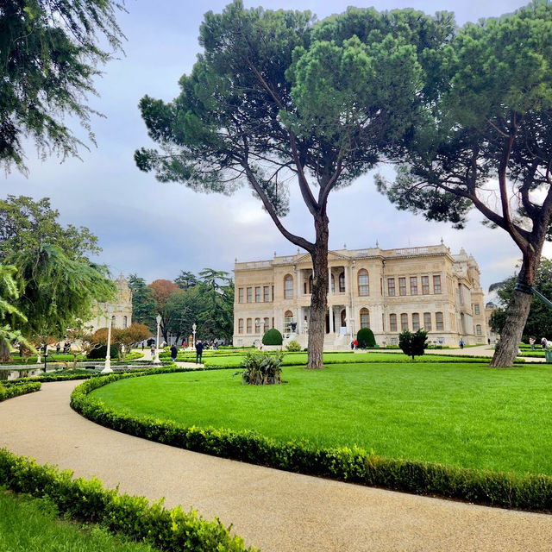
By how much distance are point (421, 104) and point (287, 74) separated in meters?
4.71

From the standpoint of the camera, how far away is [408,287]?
45.2 meters

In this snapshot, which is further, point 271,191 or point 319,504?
point 271,191

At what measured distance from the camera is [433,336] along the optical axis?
42.7 metres

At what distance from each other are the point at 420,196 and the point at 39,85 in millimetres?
16339

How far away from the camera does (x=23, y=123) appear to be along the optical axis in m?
6.34

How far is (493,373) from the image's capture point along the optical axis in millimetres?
13102

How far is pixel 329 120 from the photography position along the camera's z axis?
13242 millimetres

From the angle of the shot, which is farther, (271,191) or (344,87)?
(271,191)

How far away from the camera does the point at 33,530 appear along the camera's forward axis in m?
2.94

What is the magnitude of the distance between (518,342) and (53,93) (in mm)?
16137

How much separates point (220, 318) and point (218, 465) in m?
50.2

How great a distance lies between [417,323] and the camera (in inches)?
1737

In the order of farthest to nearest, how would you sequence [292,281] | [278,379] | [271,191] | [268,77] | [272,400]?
[292,281] > [271,191] > [268,77] > [278,379] > [272,400]

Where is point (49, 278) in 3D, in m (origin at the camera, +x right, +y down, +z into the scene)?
(-3.71, 0.04, 6.95)

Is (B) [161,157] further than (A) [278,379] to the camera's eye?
Yes

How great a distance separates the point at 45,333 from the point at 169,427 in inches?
146

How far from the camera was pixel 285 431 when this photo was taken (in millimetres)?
5664

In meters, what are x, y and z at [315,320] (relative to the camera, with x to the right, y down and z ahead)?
(1.44, 1.63, 15.55)

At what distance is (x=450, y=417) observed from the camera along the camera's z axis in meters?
6.17

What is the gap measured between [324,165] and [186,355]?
19.2m

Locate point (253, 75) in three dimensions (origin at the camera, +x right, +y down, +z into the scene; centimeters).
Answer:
(-81, -711, 1502)

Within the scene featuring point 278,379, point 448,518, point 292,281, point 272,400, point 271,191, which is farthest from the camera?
point 292,281
